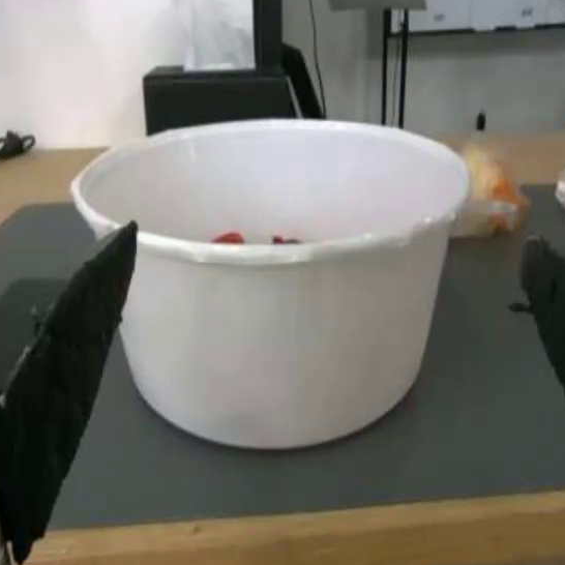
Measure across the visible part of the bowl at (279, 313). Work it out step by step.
Actual span ~ 21.7 cm
Endpoints: (264, 120), (291, 448)
Apparent span = sqrt((291 - 264)**2 + (448 - 120)**2) = 329 px
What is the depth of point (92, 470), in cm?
25.3
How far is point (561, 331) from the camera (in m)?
0.11
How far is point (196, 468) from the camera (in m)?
0.25
